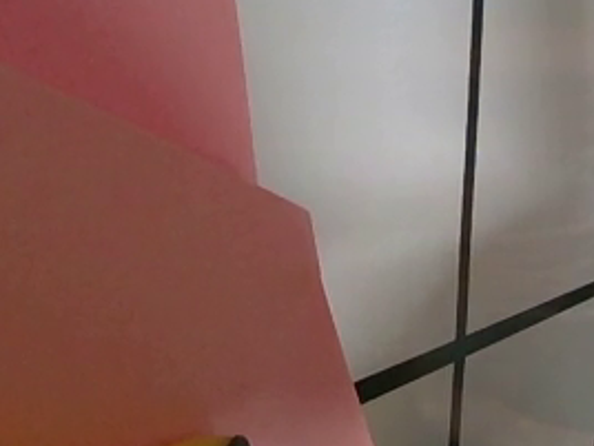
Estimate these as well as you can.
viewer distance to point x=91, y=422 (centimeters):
9.1
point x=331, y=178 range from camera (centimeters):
12.2
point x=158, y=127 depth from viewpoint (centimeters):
9.6
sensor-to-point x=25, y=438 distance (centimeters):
8.6
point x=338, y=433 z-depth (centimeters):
11.6
